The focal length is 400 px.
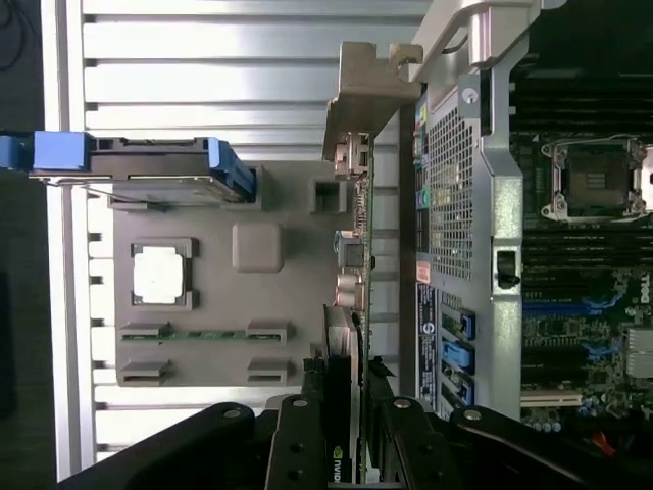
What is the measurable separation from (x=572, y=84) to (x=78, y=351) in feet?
1.692

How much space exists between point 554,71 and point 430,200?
0.561 ft

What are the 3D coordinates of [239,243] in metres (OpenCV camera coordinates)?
(-0.049, -0.004, 0.230)

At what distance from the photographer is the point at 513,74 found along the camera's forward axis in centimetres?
34.2

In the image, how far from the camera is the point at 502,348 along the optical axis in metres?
0.212

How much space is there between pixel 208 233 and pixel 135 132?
0.117 m

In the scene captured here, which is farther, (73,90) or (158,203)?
(73,90)

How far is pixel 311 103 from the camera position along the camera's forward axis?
1.228 feet

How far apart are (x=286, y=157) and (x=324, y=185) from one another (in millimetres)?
62

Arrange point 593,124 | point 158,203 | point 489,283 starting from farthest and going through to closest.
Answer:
point 593,124 → point 158,203 → point 489,283

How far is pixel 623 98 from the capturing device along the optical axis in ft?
1.176

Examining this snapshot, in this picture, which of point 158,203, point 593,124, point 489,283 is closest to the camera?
point 489,283

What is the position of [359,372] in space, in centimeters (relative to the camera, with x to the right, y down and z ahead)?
(1.1, 4.0, 13.2)

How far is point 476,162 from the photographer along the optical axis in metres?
0.228

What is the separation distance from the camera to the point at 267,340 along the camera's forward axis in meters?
0.347

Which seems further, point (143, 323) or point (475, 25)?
point (143, 323)

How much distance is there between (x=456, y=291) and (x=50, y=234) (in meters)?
0.358

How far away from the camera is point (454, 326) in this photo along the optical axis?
272 millimetres

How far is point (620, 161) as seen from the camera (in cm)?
36.1

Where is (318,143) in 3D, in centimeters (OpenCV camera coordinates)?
(-0.6, -9.9, 37.5)

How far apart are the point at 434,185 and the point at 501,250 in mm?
114

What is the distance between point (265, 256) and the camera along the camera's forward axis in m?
0.230

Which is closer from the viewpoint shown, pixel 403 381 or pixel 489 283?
pixel 489 283
